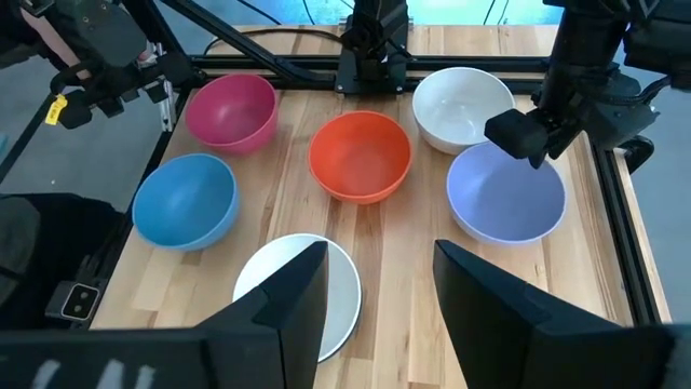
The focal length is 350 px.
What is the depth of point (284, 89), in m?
0.682
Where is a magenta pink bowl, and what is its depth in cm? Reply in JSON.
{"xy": [231, 117], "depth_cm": 62.1}
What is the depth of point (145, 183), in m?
0.514
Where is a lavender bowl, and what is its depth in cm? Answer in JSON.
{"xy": [507, 196], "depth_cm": 51.0}
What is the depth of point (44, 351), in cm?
3.5
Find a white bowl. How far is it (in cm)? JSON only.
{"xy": [282, 249], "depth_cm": 44.5}
